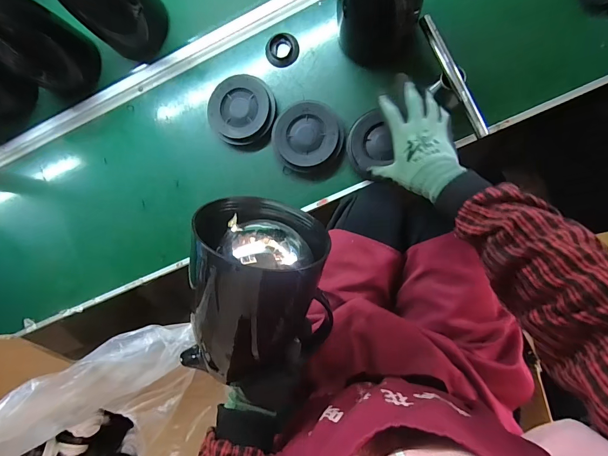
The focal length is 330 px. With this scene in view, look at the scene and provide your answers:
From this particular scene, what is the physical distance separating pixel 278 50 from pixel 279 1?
10.1cm

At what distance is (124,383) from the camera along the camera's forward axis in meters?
0.590

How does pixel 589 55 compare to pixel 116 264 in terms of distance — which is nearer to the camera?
pixel 589 55

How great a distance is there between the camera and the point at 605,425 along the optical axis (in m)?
0.253

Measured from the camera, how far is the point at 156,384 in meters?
0.610

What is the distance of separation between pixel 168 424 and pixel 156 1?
0.761m

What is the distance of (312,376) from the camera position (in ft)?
1.590

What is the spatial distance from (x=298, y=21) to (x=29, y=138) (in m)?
0.617

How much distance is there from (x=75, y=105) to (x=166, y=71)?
0.687 ft

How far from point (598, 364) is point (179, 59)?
76.2cm

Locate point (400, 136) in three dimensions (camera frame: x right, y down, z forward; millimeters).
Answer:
(132, -125, 455)

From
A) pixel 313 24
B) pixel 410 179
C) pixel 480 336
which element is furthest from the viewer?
pixel 313 24

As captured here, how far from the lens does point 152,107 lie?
65.2 cm

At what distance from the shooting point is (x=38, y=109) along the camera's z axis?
0.715 m

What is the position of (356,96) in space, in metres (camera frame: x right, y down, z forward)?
(0.091, -0.228, 0.580)

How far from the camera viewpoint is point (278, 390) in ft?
1.351

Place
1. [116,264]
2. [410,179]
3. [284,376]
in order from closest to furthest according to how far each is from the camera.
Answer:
[284,376]
[410,179]
[116,264]

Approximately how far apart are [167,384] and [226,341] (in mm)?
363

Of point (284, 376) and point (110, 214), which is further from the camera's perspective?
point (110, 214)

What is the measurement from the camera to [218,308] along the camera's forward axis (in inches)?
12.63

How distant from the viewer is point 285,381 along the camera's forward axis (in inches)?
16.28

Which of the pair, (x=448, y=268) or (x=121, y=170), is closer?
(x=448, y=268)

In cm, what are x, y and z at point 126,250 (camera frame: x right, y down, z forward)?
(-35.1, 4.5, 65.9)
